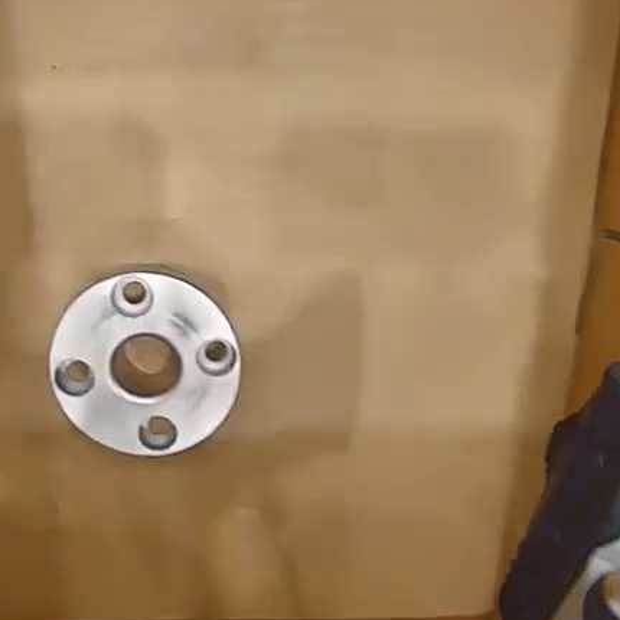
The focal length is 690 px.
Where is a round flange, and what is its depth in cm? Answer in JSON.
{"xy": [146, 366], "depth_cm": 20.8}
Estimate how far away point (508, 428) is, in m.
0.236
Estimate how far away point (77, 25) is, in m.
0.188
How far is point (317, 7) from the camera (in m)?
0.187
